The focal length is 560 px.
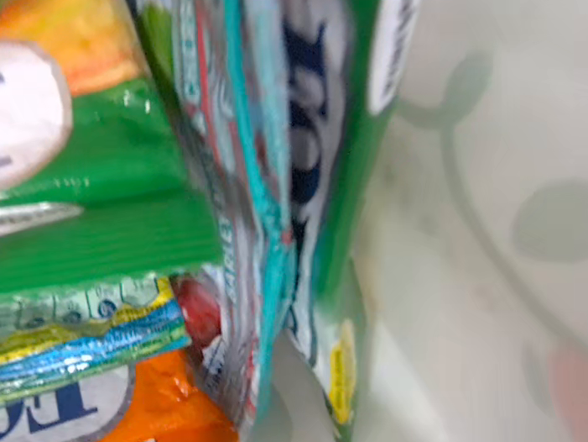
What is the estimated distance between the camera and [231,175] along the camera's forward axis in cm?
11.1

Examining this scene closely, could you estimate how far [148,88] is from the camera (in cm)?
11.1

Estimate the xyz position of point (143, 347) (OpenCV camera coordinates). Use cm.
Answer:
(-3.4, 2.7, 12.6)

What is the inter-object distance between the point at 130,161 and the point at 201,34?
27 mm

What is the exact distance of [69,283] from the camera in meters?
0.094

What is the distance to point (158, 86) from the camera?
0.380ft

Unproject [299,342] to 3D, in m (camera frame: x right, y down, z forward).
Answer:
(-0.001, 0.027, 0.144)

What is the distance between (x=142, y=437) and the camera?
0.138 metres

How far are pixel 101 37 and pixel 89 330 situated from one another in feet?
0.194

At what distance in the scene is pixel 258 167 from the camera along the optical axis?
0.354ft

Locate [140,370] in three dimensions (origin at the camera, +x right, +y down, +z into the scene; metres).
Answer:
(-0.038, 0.035, 0.137)

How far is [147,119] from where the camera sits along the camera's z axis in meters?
0.109

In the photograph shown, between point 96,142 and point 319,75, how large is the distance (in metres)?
0.042

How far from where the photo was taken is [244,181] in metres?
0.110

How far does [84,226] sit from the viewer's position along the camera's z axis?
0.098m
